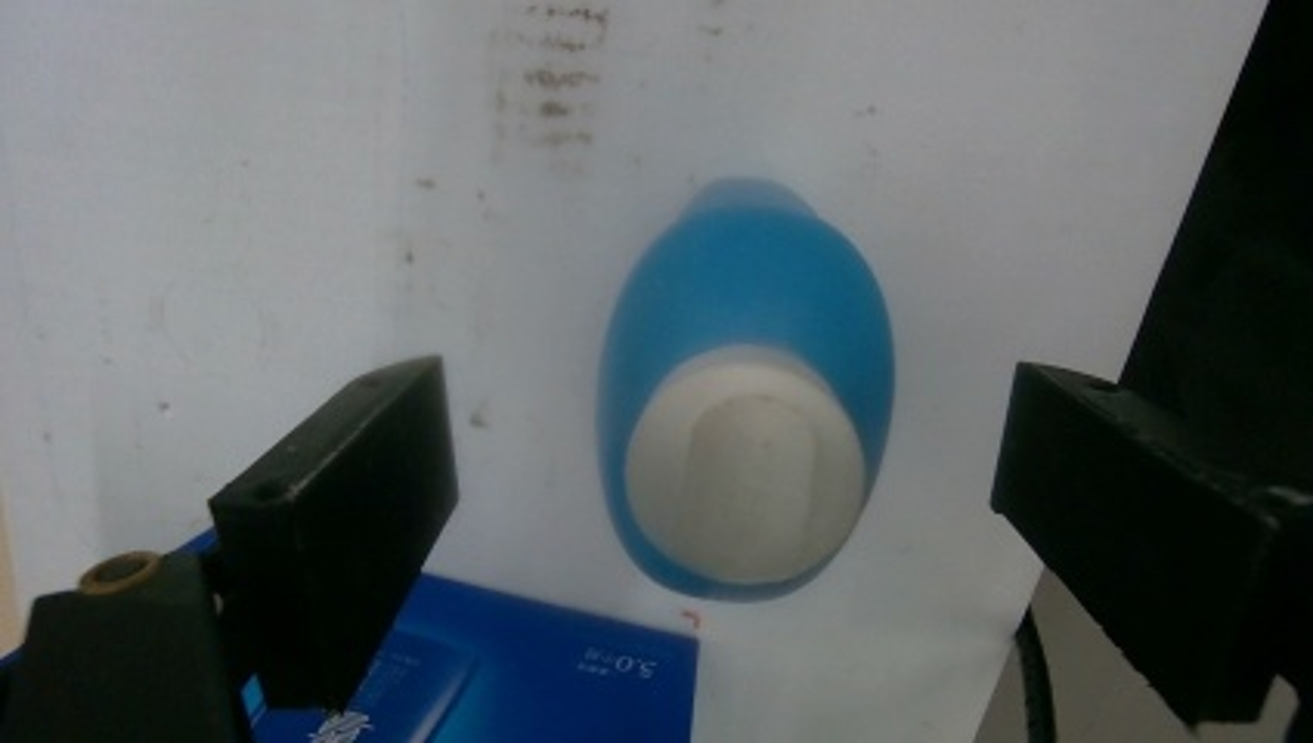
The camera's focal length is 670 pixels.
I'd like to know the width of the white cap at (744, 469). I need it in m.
0.03 metres
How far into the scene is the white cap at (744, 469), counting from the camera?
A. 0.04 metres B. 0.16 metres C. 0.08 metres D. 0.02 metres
C
